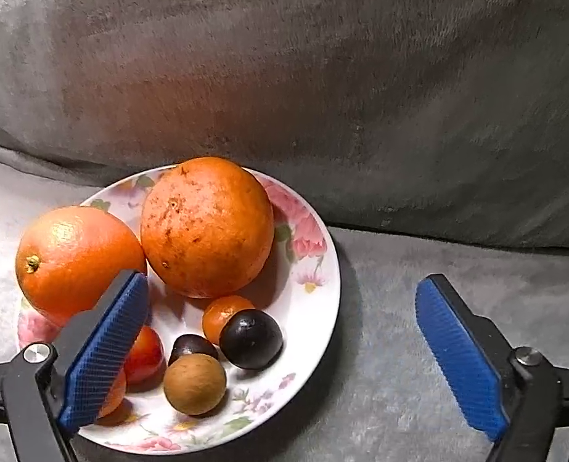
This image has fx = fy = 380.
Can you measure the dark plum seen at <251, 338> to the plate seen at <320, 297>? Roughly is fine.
4 centimeters
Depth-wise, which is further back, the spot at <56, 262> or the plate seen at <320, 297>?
the plate seen at <320, 297>
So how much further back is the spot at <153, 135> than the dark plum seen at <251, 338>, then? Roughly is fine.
7 centimeters
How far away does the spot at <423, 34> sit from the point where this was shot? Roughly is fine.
14 centimeters
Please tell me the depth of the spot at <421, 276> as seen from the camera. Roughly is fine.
21 centimeters
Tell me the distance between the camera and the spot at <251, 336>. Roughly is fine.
16 centimeters
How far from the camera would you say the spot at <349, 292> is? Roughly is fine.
21 centimeters
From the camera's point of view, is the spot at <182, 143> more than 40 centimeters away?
no
